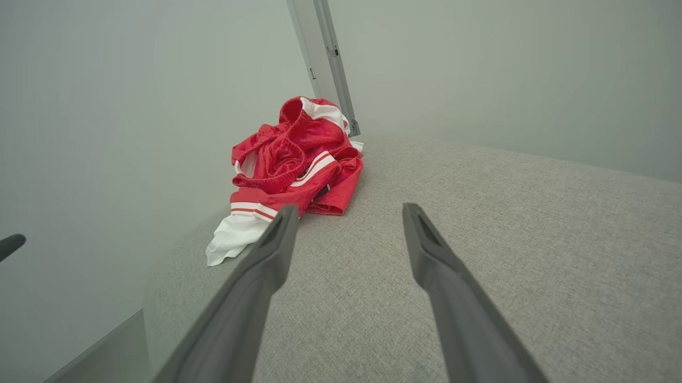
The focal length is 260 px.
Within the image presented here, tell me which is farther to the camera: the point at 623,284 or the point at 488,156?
the point at 488,156

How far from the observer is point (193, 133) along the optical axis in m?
0.698

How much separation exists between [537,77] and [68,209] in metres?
1.053

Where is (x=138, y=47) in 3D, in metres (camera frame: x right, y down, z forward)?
(-0.461, -0.326, 0.577)

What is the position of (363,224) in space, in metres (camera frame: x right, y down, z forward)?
(0.026, 0.039, 0.300)

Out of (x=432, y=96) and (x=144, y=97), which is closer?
(x=144, y=97)

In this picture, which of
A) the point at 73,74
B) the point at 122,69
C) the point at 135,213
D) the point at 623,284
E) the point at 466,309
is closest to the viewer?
the point at 466,309

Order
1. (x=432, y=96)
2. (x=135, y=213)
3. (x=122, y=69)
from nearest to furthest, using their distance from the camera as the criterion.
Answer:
(x=122, y=69), (x=135, y=213), (x=432, y=96)

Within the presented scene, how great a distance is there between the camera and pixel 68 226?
0.562 m

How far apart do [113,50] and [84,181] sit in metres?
0.297

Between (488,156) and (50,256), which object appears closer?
(488,156)

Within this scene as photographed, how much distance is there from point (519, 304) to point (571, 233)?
90mm

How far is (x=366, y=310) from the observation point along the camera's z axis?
21.5 centimetres

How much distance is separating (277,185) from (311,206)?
5.2 cm

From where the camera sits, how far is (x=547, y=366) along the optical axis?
14.9 centimetres

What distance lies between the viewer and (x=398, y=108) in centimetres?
86.7

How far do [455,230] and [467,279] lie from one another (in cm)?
19.9

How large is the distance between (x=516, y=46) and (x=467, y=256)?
1.783 feet

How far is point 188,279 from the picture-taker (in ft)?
1.077

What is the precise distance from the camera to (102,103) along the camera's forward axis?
557 millimetres

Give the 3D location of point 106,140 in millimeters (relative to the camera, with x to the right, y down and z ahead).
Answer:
(-530, -115, 577)

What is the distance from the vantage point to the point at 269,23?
76.9 centimetres

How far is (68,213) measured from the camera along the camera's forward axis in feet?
1.829
